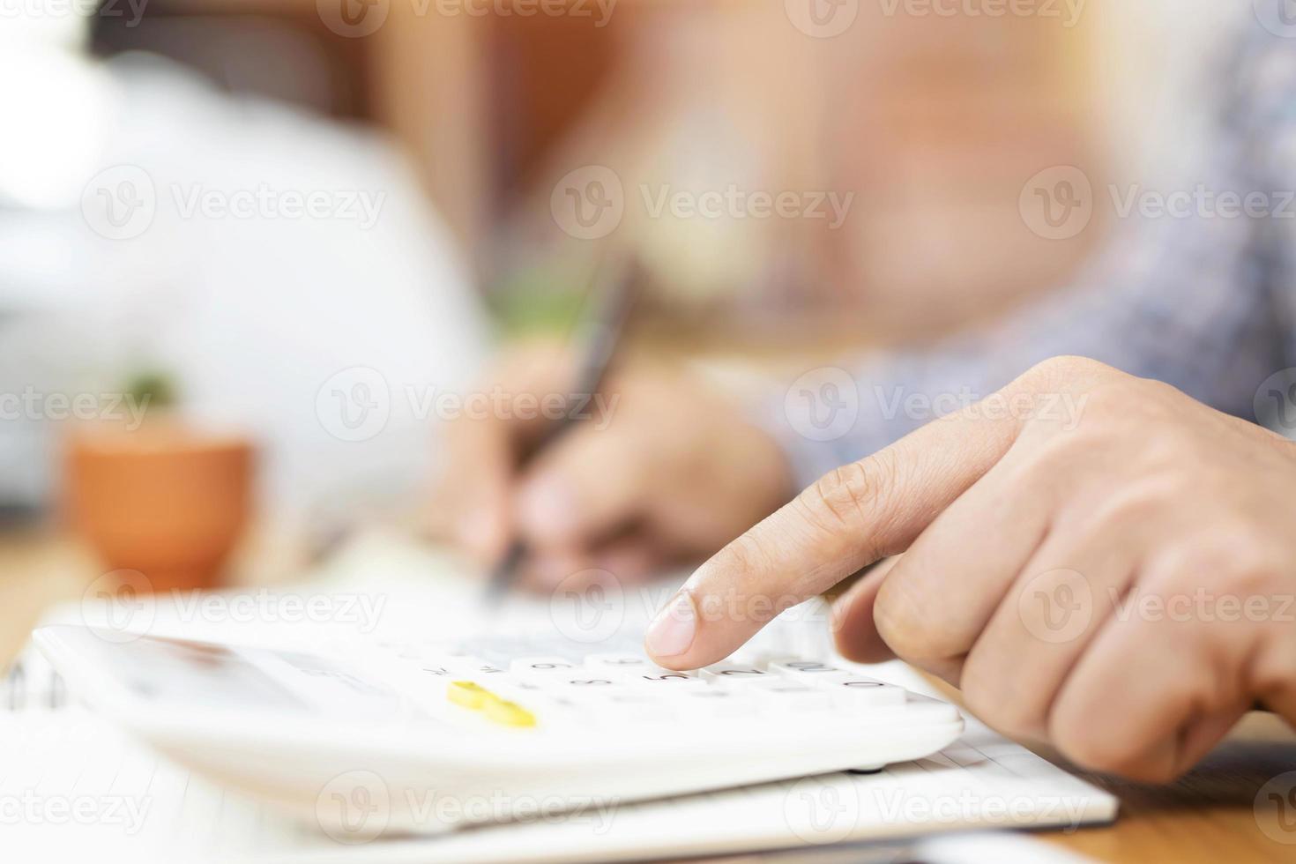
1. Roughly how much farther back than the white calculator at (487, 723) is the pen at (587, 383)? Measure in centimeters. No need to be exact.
About 23 centimeters
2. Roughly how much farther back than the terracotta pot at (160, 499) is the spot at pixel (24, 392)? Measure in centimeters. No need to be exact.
About 16 centimeters
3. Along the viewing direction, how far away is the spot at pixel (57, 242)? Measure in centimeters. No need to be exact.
About 71 centimeters
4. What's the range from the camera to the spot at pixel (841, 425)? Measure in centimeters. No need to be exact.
About 63 centimeters
